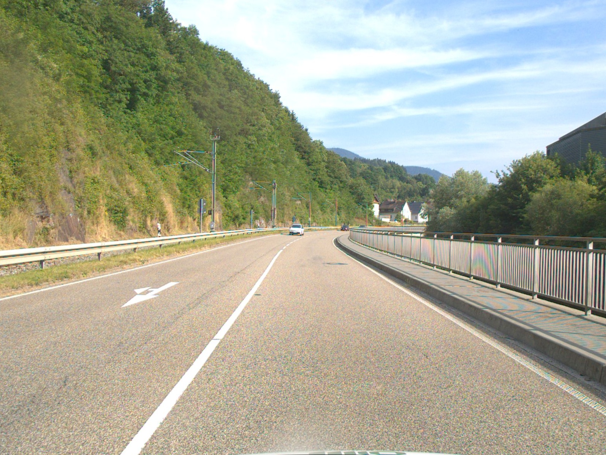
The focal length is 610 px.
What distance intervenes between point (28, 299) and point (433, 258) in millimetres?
13480

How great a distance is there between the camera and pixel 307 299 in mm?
12722

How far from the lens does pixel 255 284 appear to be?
51.3 feet

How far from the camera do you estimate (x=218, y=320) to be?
384 inches

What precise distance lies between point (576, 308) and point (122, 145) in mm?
56582

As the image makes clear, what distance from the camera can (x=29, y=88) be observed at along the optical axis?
1538 inches

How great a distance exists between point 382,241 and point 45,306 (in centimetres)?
2543

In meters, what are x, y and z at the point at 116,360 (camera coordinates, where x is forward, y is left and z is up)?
(6.85, 2.06, -1.40)

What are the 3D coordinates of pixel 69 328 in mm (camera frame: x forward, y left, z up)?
(8790, 3298, -1355)

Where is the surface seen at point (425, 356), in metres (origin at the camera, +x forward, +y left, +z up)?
(7.12, -1.43, -1.44)

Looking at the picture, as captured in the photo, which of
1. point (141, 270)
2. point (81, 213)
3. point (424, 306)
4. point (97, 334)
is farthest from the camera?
point (81, 213)

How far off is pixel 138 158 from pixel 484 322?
191 feet

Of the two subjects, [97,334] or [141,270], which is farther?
[141,270]

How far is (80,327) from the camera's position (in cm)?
894

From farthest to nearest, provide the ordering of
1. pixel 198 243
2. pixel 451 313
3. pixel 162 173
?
pixel 162 173, pixel 198 243, pixel 451 313

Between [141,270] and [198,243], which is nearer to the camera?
[141,270]

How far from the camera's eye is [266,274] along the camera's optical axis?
1903 centimetres

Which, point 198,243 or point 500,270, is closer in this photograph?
point 500,270

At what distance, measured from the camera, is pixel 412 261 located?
24833mm

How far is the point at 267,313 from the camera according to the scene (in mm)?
10588

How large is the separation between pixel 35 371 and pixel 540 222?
70.0 meters

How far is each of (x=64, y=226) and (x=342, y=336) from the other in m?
33.9

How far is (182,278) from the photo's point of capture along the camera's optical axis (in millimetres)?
17056
